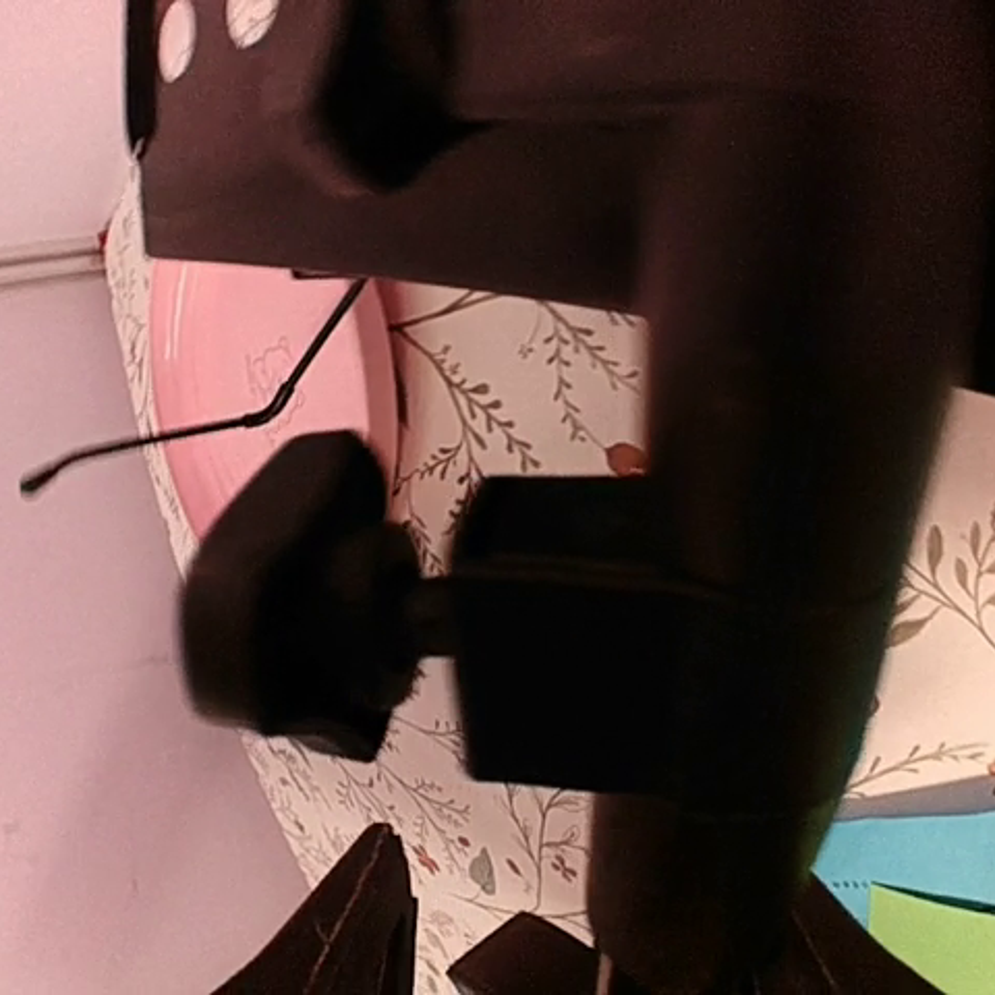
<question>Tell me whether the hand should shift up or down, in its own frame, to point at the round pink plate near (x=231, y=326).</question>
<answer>up</answer>
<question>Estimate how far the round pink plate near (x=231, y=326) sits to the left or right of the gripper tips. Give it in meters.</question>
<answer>0.15 m to the left</answer>
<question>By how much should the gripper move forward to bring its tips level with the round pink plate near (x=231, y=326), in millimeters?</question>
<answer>approx. 240 mm</answer>
